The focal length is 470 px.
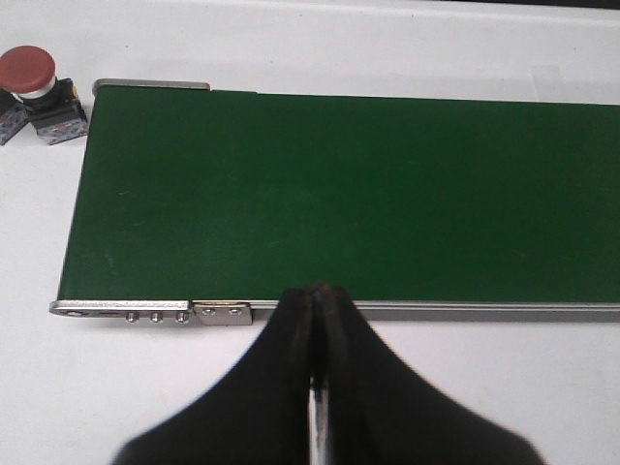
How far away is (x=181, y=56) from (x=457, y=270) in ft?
0.985

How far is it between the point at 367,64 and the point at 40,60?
0.265 m

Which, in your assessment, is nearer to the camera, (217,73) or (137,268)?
(137,268)

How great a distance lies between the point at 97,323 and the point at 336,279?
176mm

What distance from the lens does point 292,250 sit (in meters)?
0.297

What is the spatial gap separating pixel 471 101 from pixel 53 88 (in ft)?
0.985

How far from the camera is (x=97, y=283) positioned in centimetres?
27.9

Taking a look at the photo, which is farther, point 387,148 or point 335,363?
point 387,148

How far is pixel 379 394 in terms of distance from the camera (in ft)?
0.218

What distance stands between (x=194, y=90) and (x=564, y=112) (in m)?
0.268

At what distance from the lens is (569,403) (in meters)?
0.341

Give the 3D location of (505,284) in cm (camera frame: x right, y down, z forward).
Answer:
(12.1, 4.6, 29.8)

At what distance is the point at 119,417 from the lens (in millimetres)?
315

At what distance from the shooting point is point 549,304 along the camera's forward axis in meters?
0.297

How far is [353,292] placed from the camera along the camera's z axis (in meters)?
0.289

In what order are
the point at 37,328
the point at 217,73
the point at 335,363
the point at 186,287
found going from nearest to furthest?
the point at 335,363, the point at 186,287, the point at 37,328, the point at 217,73

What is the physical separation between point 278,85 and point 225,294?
215 millimetres

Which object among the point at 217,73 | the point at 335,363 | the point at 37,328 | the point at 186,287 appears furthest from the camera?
the point at 217,73

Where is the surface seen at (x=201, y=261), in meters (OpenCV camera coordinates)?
(-0.067, 0.030, 0.289)

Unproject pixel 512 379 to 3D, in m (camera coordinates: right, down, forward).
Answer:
(0.146, 0.121, 0.345)

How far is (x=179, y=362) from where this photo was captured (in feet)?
1.087

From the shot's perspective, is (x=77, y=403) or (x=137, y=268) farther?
(x=77, y=403)

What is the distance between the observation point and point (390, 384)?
7.0cm
